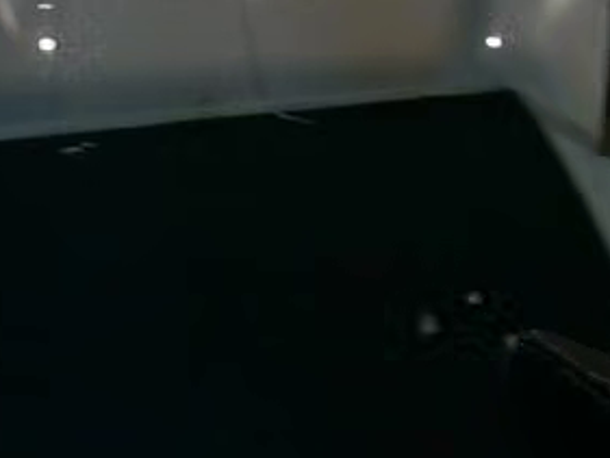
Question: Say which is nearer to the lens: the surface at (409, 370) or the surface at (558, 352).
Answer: surface at (558, 352)

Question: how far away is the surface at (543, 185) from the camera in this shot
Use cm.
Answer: 115.4

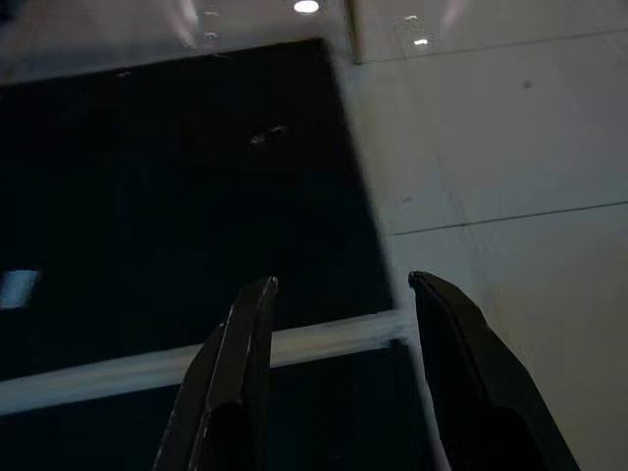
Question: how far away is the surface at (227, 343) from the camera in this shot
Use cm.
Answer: 7.8

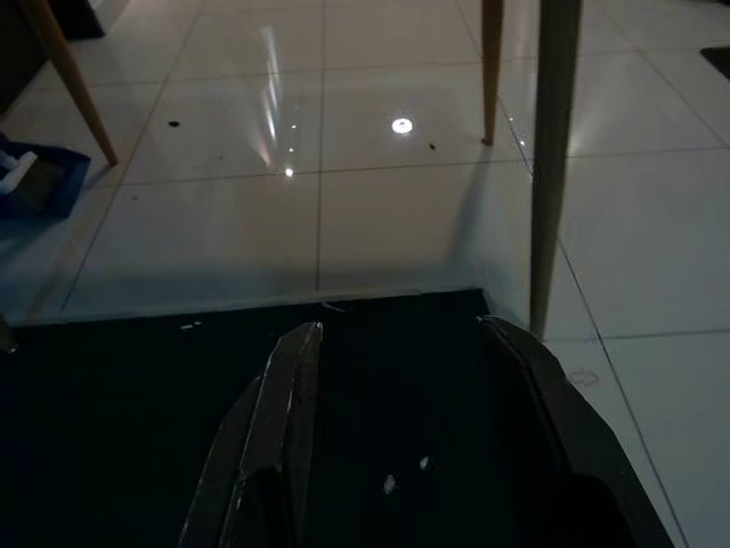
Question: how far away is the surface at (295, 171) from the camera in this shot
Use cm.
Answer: 126.3

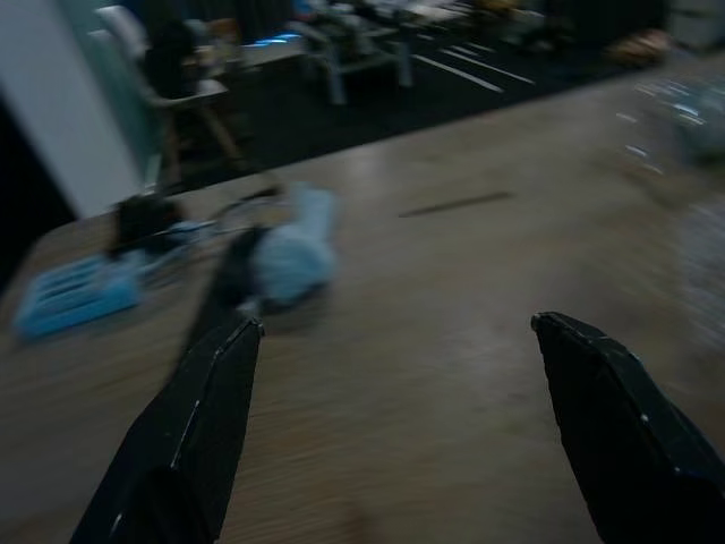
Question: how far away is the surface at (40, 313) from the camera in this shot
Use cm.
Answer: 32.3

